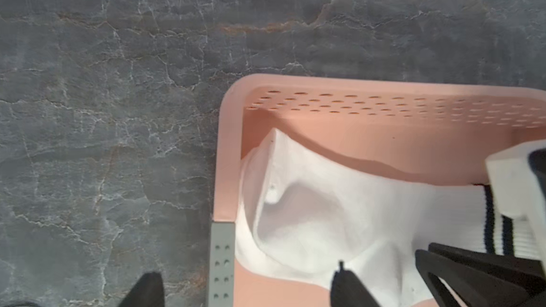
Find the distance between the pink basket at (404,130) and the camera. Measure in cm.
26.0 cm from the camera.
Do I correct left or right to get aligned with the pink basket at (404,130)?
Going by the photo, right.
